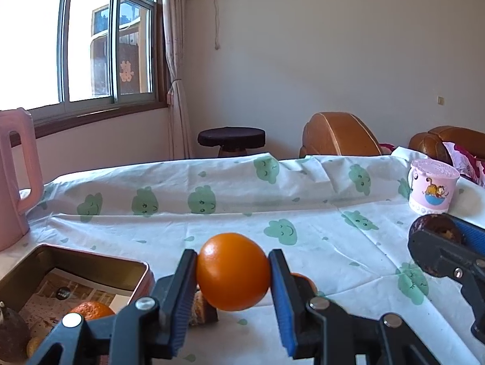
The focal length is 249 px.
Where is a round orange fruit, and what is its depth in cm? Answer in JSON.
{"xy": [233, 271], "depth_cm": 10.2}
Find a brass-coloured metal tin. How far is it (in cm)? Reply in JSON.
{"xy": [85, 261], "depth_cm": 21.1}
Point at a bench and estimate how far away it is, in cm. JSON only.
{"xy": [321, 240], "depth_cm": 30.0}
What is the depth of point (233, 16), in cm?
206.9
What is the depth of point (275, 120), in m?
2.40
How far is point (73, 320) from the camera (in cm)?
6.2
